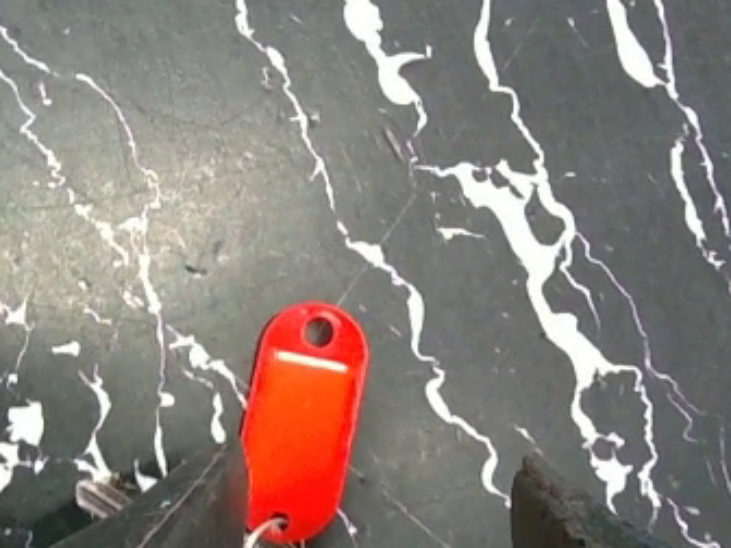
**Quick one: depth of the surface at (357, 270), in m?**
0.185 m

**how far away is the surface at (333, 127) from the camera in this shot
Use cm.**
18.6 cm

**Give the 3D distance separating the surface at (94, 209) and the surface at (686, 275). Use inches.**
5.9 in

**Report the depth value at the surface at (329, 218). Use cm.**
18.4 cm

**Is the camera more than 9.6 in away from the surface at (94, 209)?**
No

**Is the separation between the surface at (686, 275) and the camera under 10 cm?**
No

